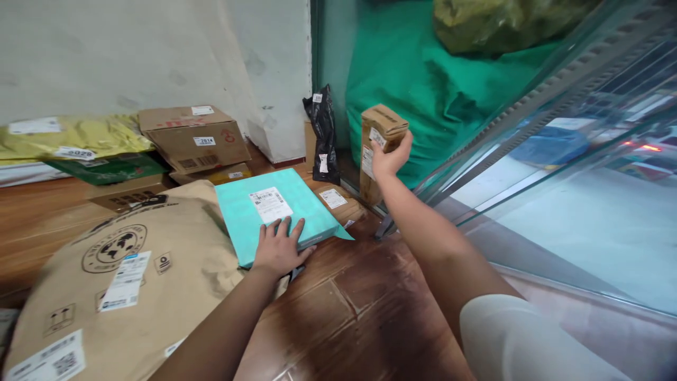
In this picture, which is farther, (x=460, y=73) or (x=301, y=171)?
(x=301, y=171)

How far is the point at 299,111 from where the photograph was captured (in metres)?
0.84

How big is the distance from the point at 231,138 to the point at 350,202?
1.906 feet

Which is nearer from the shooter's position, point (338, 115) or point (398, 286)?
point (398, 286)

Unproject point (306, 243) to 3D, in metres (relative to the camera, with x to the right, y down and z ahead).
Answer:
(-0.073, 0.176, 0.410)

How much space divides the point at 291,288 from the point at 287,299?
0.04 metres

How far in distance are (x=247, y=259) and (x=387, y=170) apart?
0.37 meters

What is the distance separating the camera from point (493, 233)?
83.6 centimetres

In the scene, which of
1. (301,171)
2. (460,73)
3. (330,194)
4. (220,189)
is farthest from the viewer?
(301,171)

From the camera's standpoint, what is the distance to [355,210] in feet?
2.12

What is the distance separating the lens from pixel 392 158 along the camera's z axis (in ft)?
1.09

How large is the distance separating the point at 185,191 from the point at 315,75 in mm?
816

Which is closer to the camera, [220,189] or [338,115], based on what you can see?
[220,189]

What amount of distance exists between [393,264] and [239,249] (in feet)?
1.81

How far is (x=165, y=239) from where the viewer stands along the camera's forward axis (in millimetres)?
382

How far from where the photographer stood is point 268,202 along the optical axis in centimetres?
44.4

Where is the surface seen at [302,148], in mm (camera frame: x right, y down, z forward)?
(-209, -336, 1032)

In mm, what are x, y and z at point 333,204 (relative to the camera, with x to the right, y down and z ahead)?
(-9, 76, 659)

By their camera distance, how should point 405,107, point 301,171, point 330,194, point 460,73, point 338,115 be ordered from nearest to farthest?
point 460,73 → point 405,107 → point 330,194 → point 338,115 → point 301,171

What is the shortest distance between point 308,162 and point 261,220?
652 mm

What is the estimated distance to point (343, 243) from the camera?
678 mm

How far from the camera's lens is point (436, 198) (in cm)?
52.7

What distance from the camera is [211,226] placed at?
429mm
